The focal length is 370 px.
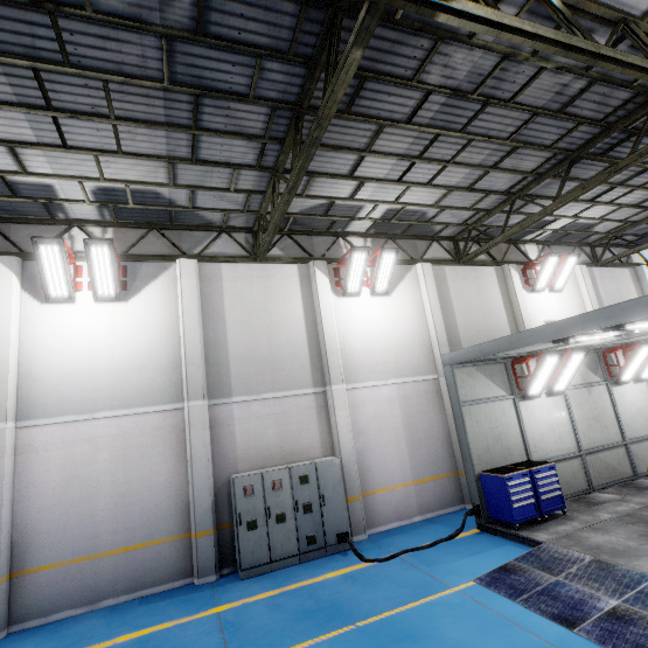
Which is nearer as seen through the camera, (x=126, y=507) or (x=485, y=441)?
(x=126, y=507)

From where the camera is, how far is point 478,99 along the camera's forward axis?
769cm

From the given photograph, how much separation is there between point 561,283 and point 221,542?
49.8 feet

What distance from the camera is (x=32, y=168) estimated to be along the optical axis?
25.4 ft

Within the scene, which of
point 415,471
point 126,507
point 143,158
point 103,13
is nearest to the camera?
point 103,13

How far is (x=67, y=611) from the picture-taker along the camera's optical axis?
7589mm

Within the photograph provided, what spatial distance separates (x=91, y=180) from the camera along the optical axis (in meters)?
8.25

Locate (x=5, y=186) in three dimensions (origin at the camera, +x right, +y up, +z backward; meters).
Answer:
(-7.04, 3.04, -8.12)

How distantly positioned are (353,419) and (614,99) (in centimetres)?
980

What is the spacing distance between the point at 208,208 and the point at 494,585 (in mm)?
10499

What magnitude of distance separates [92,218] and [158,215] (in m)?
1.66

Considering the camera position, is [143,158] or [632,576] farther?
[143,158]

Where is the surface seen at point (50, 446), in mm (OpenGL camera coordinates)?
(-6158, -2764, -8227)

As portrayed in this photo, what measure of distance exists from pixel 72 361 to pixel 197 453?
372 cm

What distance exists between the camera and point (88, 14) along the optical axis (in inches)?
200

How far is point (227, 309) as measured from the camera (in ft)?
34.4

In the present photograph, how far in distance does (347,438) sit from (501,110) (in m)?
8.72

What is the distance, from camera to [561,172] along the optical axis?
10.9 meters

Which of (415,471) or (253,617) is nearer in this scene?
(253,617)

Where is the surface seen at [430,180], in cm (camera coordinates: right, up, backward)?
(288, 390, -1030)

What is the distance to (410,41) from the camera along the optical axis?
6301 millimetres

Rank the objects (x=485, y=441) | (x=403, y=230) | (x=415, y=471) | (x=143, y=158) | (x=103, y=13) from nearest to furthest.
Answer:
(x=103, y=13) < (x=143, y=158) < (x=485, y=441) < (x=415, y=471) < (x=403, y=230)

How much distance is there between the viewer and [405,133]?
843cm
